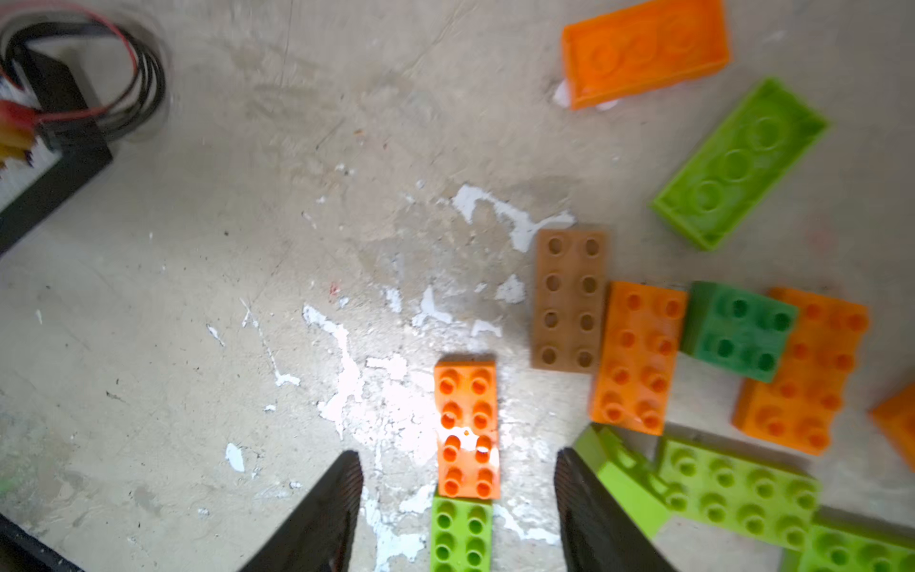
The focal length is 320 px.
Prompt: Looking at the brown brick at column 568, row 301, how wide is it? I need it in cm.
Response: 3.3 centimeters wide.

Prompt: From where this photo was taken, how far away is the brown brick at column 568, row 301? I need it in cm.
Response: It's roughly 15.2 centimeters from the lens.

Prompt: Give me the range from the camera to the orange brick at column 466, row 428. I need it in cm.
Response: 16.4 centimeters or so.

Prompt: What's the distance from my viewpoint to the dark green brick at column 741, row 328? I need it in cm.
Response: The depth is 13.3 centimeters.

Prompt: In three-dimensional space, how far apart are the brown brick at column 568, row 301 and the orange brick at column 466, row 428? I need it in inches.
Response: About 3.1 inches.

